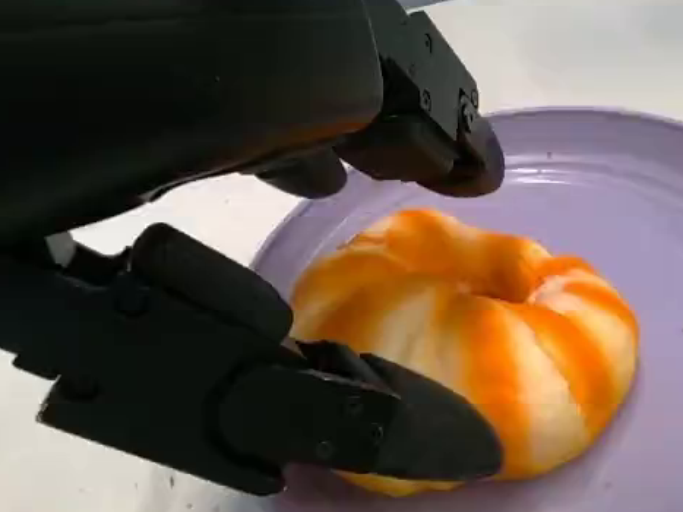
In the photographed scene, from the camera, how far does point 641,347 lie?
0.588ft

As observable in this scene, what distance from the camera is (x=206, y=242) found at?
29.6cm

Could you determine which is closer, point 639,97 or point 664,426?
point 664,426

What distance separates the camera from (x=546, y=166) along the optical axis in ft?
0.788

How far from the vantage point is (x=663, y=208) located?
0.687 ft

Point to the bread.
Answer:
(478, 337)

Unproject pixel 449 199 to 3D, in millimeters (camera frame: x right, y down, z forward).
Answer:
(47, -24, 248)

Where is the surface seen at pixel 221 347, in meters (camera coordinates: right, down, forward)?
(-0.018, 0.014, 0.091)

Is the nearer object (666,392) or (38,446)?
(666,392)

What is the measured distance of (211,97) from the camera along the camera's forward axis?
0.066 meters

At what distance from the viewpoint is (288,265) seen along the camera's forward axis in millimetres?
234

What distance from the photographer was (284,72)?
72 millimetres

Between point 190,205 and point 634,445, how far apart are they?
0.249 metres

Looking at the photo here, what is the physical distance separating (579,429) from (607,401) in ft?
0.043

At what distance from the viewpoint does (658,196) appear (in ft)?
0.697

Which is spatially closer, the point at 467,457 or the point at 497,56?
the point at 467,457

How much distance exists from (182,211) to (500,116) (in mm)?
177

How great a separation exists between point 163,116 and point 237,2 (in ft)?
0.055
